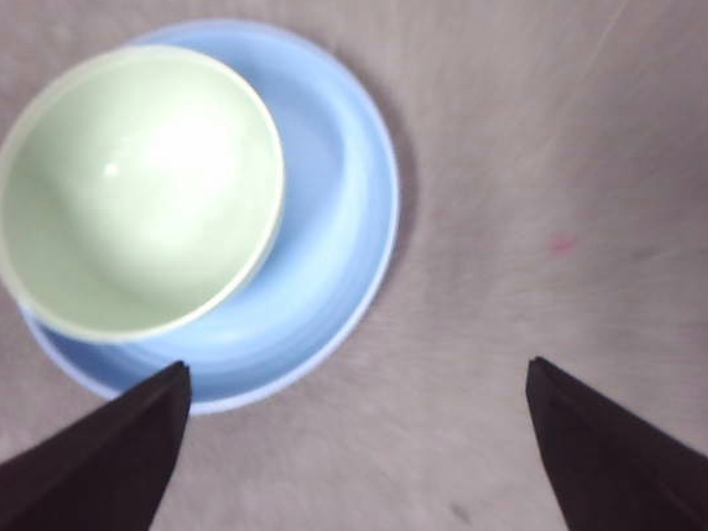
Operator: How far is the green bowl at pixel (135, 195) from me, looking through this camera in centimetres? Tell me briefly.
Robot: The camera is 33.1 cm from the green bowl.
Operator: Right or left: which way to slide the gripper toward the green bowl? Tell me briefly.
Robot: Going by the photo, left.
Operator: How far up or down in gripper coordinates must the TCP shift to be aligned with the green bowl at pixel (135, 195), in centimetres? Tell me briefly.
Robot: Move 2.5 cm down.
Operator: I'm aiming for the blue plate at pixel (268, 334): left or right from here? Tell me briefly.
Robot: I'd say left.
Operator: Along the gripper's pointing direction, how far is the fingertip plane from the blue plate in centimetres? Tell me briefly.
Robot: Estimated 15.5 cm.
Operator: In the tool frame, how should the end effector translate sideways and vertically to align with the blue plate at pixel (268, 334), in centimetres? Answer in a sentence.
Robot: It's 4.6 cm to the left and 8.0 cm down in the gripper's frame.
